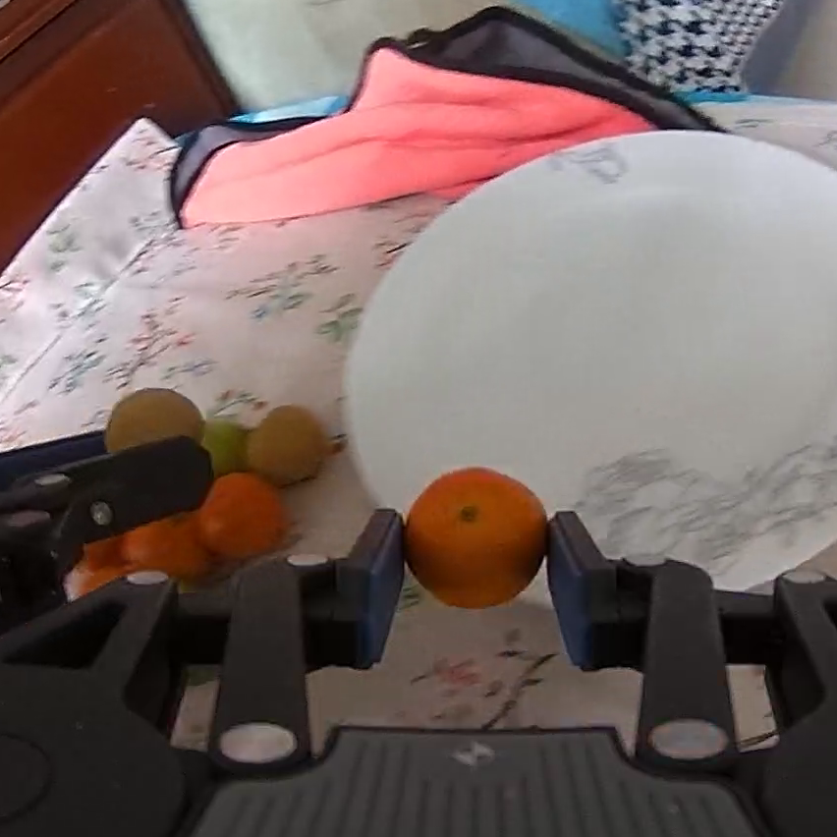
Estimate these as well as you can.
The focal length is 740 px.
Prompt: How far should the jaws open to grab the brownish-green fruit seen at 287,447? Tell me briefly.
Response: The brownish-green fruit seen at 287,447 measures 1.0 in across.

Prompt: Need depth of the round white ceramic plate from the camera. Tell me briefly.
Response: The round white ceramic plate is at a depth of 9.4 in.

